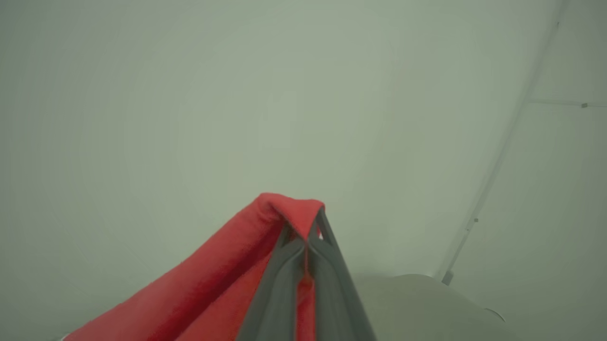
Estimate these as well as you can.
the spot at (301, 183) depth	57.5 centimeters
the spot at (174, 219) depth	46.7 centimeters
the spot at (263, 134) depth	49.2 centimeters
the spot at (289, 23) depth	43.3 centimeters
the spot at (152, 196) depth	43.1 centimeters
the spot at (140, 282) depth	47.7 centimeters
